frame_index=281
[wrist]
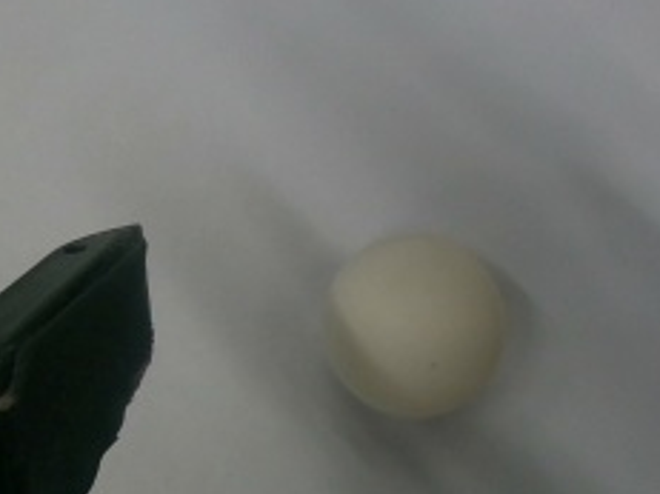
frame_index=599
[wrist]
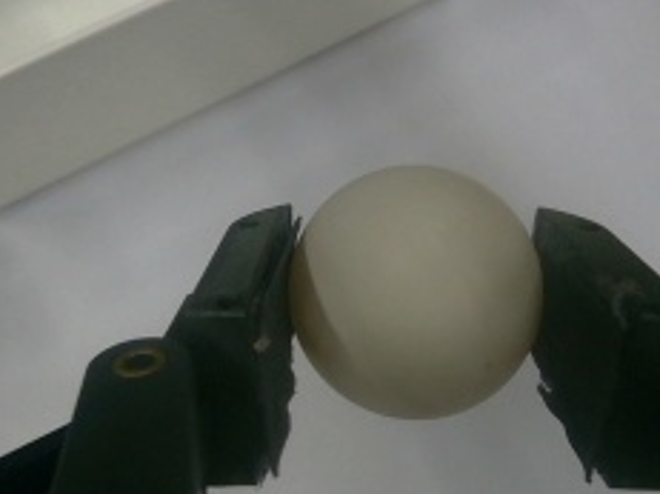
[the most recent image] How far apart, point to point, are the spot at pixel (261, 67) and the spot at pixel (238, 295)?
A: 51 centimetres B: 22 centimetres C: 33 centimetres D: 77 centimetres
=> B
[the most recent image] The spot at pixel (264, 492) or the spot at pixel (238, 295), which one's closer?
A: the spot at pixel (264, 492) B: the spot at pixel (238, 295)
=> B
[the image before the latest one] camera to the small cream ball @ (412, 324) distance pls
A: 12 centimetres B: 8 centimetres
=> A
